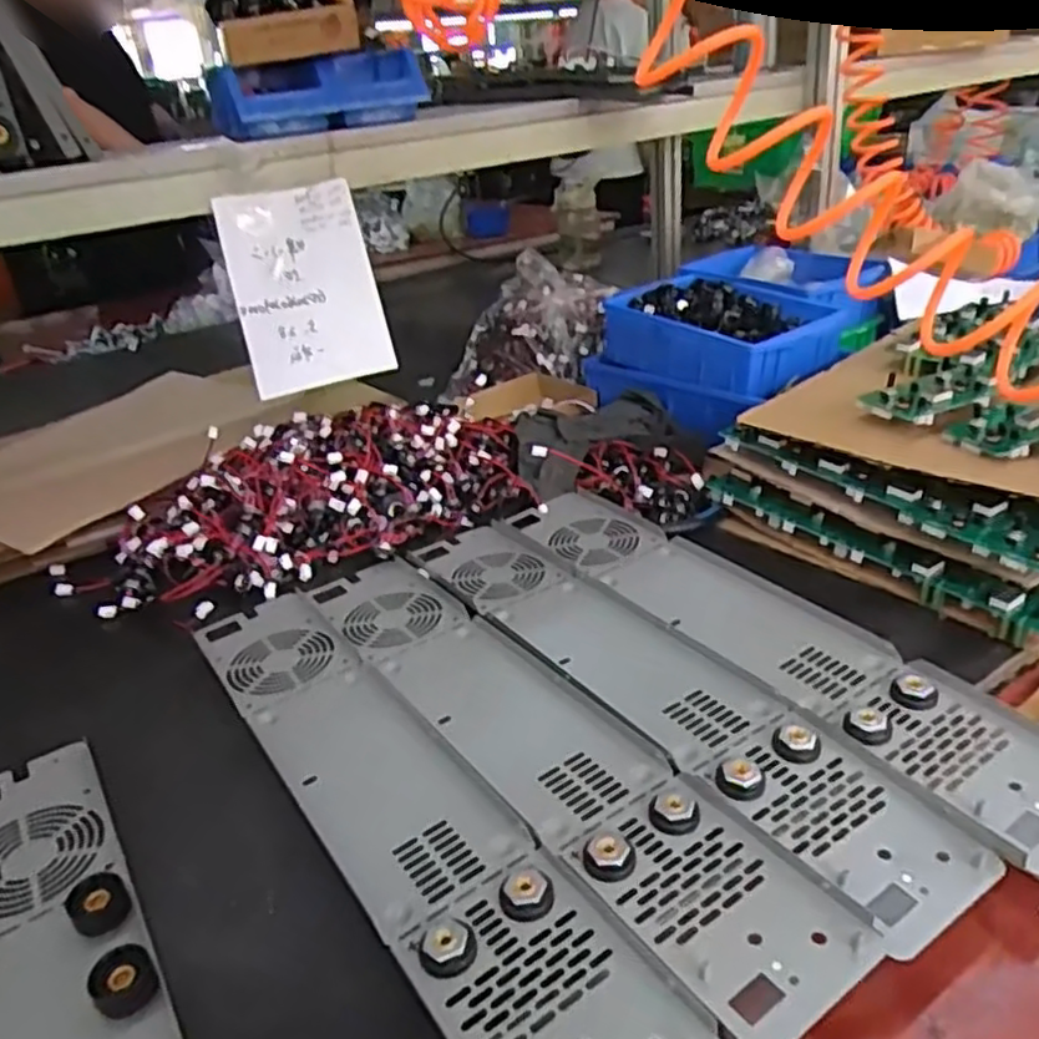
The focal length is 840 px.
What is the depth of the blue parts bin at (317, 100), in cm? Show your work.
Endpoints: (210, 105), (427, 83)
Real size: about 23.5 cm
Size in pixels = sqrt((427 - 210)^2 + (105 - 83)^2) = 218 px
Depth = focal length * real size / size in pixels = 840 * 23.5 / 218 = 90.6 cm
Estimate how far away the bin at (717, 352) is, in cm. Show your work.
Endpoints: (604, 309), (839, 357)
Real size: about 29.0 cm
Size in pixels = sqrt((839 - 604)^2 + (357 - 309)^2) = 240 px
Depth = focal length * real size / size in pixels = 840 * 29.0 / 240 = 101.5 cm
